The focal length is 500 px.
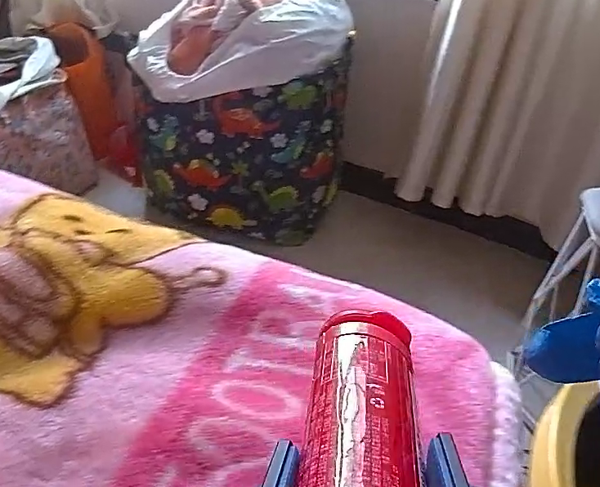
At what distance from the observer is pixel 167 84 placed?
984 mm

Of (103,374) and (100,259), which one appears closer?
(103,374)

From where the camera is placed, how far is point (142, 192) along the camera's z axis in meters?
1.413

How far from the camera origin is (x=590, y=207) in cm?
74.7

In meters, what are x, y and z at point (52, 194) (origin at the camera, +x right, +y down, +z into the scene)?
(-0.205, -0.048, 0.382)

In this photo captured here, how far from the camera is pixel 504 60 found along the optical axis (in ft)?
3.629

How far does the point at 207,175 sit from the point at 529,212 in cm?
86.9

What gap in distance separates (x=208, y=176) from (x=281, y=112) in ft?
0.778

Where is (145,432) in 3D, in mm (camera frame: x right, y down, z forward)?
(-74, 84, 214)

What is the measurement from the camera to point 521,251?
140.7cm

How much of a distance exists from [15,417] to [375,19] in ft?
4.299

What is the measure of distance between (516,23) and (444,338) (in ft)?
3.396

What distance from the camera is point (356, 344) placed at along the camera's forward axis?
0.465ft

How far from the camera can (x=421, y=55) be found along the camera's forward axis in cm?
125.7

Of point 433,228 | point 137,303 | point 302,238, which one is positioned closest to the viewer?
point 137,303

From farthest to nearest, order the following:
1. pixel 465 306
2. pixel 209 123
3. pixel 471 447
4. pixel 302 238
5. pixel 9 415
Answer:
1. pixel 302 238
2. pixel 465 306
3. pixel 209 123
4. pixel 471 447
5. pixel 9 415

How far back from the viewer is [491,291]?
4.046 ft

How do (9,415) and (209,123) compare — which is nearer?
(9,415)

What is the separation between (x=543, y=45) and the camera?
106.4 cm

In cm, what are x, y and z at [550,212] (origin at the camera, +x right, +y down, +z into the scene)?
(69.3, -11.0, 129.0)

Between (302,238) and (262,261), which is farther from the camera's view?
(302,238)

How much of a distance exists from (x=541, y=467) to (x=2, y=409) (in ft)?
0.865

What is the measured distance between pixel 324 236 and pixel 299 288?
101.4cm
